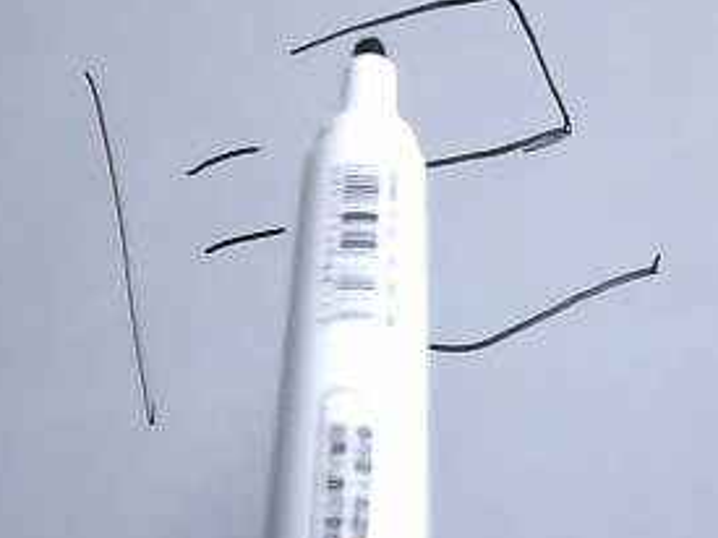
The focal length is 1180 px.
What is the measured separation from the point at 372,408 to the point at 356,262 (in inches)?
0.72

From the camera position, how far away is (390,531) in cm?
10.2

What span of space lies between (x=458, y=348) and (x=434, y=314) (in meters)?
0.01

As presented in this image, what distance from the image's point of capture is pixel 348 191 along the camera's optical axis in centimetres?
12.9

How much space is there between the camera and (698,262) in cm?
38.1

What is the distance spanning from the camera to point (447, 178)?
15.45 inches

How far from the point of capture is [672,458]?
0.40 metres

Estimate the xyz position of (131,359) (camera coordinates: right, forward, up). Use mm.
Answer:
(-82, 439, -33)

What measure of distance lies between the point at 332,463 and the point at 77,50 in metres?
0.33

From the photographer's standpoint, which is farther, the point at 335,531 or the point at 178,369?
the point at 178,369

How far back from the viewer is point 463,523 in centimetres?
42.7

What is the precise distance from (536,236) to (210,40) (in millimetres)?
125

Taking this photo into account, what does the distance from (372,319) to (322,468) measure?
0.70 inches

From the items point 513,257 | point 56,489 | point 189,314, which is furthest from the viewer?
point 56,489

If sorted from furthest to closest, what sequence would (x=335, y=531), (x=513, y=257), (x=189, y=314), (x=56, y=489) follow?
(x=56, y=489) → (x=189, y=314) → (x=513, y=257) → (x=335, y=531)

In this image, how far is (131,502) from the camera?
45.7cm

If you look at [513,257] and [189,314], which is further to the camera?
[189,314]

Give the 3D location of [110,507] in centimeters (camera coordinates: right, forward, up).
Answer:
(-9.4, 46.0, -9.2)

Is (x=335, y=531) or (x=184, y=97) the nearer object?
(x=335, y=531)

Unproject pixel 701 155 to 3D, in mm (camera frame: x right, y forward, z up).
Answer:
(109, 372, 36)

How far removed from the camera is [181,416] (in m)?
0.44

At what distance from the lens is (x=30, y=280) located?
0.44m

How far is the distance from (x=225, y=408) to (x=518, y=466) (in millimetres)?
108
